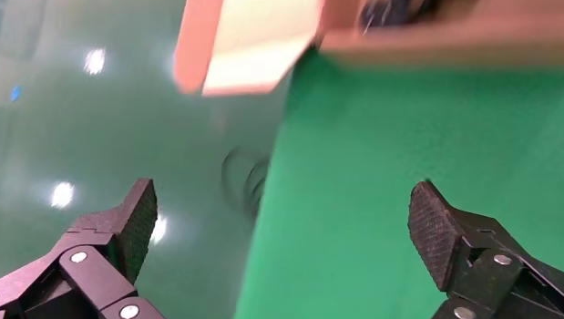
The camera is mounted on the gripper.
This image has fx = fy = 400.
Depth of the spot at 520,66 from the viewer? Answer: approximately 28.4 cm
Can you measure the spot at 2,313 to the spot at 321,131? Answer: approximately 28.8 cm
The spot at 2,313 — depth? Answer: approximately 8.2 cm
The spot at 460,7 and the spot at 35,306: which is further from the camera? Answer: the spot at 460,7
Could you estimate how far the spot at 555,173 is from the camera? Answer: approximately 26.7 cm
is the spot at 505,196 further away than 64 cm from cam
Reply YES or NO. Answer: NO
